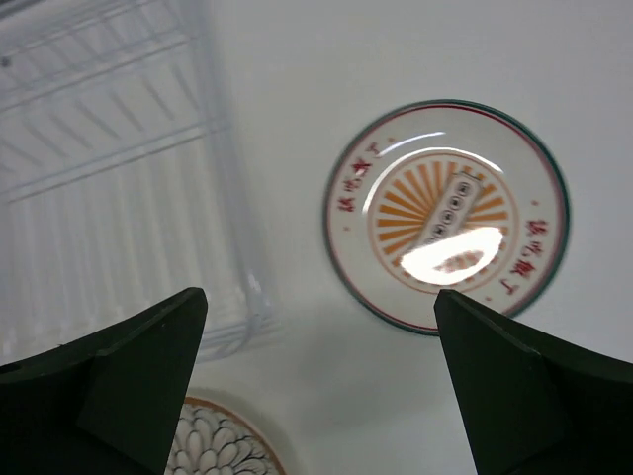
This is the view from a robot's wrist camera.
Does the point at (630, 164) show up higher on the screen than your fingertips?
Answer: yes
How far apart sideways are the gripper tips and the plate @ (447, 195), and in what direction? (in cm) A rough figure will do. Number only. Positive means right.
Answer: 11
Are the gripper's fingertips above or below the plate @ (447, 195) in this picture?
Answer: below
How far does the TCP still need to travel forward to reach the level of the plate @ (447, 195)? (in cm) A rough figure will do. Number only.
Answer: 17
